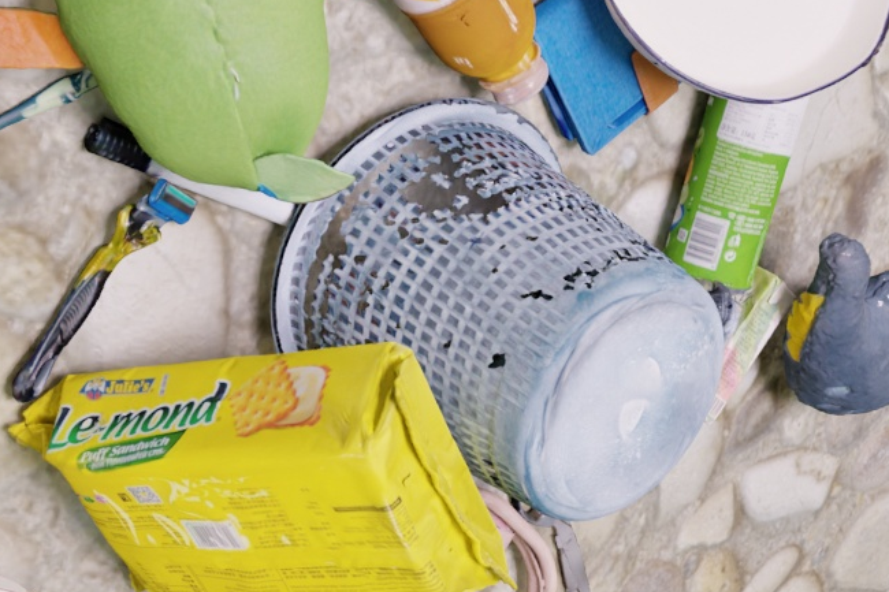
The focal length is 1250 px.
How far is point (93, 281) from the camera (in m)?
0.660
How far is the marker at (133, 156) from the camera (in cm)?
68.4
